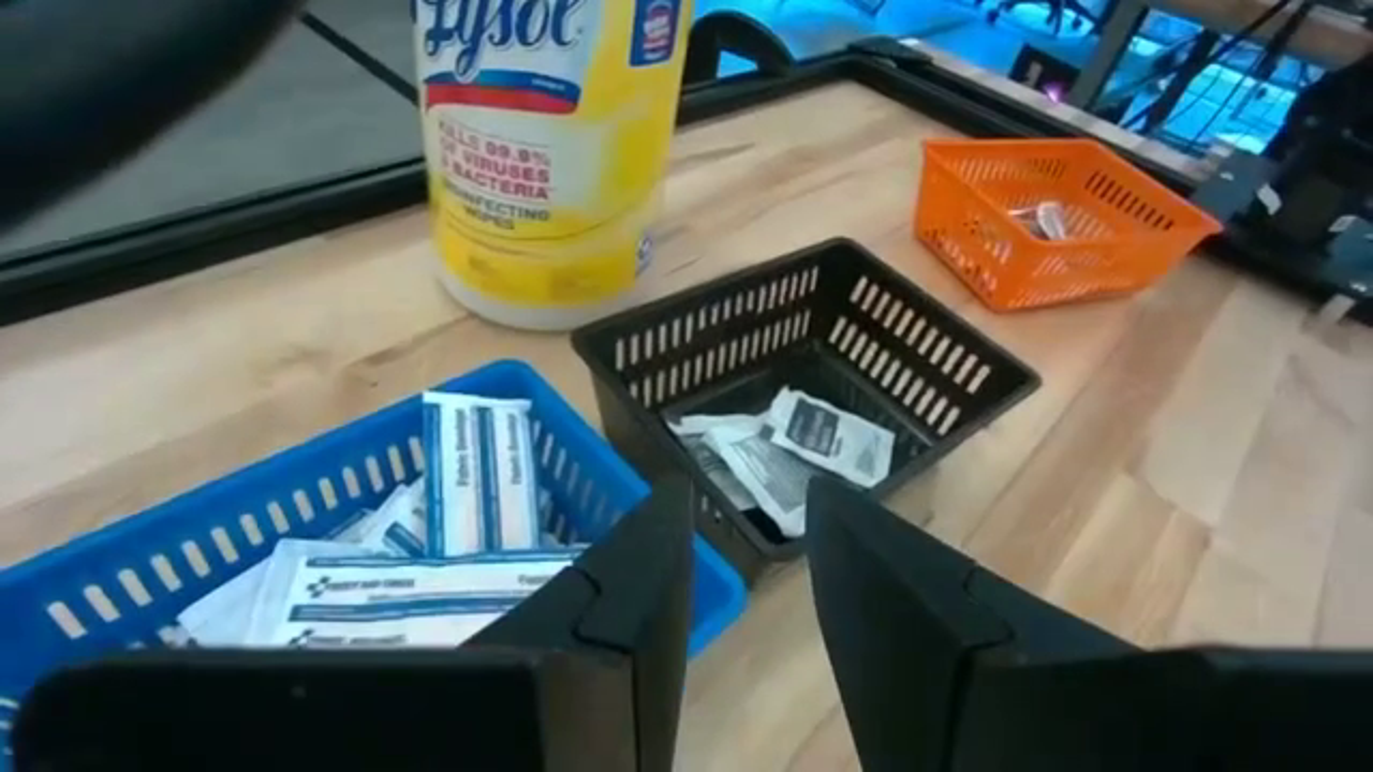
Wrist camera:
If we cropped this photo down to only its left half, would the orange tray at (1056, 279) still be in it? Format: JSON
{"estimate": "no"}
If each half of the frame held a separate inventory, which half's inventory, left or right, would be missing the orange tray at (1056, 279)? Format: JSON
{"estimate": "left"}
